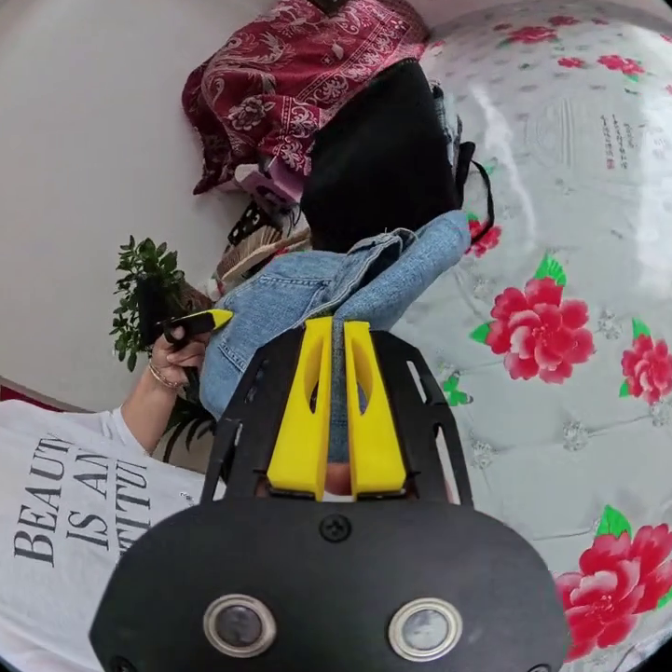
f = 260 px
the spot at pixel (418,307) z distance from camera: 43.6cm
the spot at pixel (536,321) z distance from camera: 29.7cm
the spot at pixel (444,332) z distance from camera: 39.2cm
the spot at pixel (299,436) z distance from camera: 7.0cm
